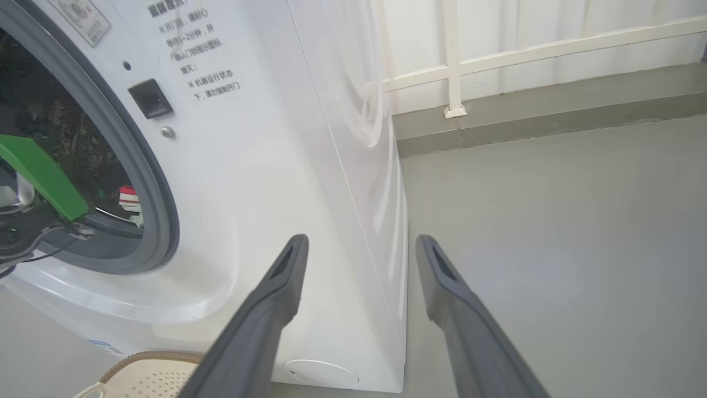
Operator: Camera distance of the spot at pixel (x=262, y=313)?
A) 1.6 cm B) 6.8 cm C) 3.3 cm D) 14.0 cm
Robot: B)
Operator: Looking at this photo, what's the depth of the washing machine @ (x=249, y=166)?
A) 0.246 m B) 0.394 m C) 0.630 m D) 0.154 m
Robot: D)
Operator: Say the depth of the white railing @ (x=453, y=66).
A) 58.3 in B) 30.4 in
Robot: B)
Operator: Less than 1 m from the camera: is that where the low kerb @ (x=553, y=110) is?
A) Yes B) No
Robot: A)
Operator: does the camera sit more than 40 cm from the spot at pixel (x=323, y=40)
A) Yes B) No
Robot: B)
